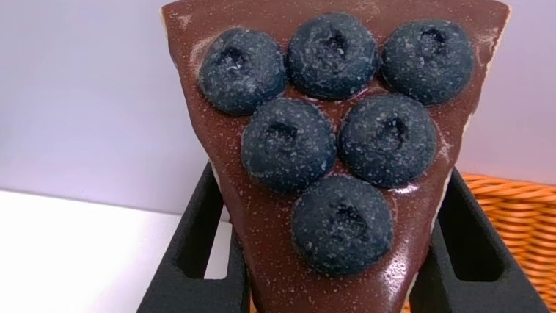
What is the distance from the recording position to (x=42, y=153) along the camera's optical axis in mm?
344

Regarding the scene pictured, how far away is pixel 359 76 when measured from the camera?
76 mm

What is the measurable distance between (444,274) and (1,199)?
0.394m

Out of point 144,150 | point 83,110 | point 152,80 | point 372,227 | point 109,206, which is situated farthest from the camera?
point 109,206

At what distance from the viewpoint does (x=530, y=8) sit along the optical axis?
0.209 m

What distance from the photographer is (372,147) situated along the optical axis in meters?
0.072

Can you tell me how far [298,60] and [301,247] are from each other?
2.9 centimetres

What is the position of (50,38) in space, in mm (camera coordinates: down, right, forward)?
(-66, -126, 263)

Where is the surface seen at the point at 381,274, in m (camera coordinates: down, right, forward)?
(0.018, 0.016, 0.074)

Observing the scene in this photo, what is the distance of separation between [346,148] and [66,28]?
0.760 ft

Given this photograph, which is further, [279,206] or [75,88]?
[75,88]

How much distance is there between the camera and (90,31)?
0.256 metres

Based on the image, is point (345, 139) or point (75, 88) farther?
point (75, 88)

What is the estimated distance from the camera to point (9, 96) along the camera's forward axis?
30.4cm

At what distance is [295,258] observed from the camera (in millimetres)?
75

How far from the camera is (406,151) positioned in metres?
0.072

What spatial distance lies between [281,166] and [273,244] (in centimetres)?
1.3

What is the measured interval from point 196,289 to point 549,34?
0.696 feet

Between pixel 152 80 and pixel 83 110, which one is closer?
pixel 152 80

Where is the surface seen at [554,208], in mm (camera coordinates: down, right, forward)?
(31, 164, 280)

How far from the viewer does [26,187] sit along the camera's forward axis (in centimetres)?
38.0

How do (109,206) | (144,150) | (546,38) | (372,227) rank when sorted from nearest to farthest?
(372,227)
(546,38)
(144,150)
(109,206)

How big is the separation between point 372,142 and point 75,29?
232mm
